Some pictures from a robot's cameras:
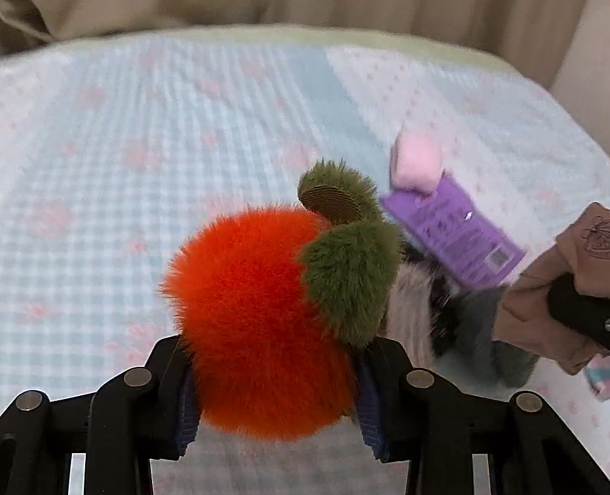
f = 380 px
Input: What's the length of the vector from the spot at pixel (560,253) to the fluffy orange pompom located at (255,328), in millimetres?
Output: 127
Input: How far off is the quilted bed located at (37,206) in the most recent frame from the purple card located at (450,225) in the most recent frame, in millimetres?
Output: 405
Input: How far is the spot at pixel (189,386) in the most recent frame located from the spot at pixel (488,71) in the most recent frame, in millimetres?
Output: 816
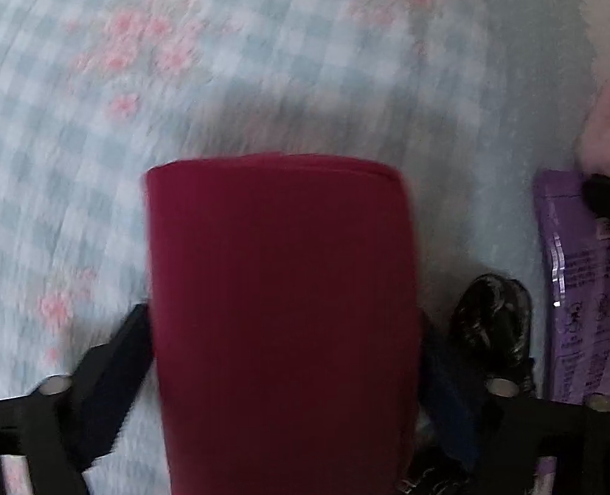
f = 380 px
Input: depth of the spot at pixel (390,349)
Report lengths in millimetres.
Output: 82
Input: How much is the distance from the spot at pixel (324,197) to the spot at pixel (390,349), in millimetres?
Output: 38
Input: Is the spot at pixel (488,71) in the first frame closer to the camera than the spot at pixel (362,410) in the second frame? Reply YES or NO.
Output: NO
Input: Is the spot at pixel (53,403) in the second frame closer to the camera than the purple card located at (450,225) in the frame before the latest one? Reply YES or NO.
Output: YES
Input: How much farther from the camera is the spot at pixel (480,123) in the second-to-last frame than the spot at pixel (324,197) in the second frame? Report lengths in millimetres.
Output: 428
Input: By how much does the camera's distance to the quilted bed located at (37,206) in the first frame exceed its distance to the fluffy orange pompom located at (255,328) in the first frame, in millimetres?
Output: 198
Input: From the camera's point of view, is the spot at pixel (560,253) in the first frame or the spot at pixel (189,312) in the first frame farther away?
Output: spot at pixel (560,253) in the first frame
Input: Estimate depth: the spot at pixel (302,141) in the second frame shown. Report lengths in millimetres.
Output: 104
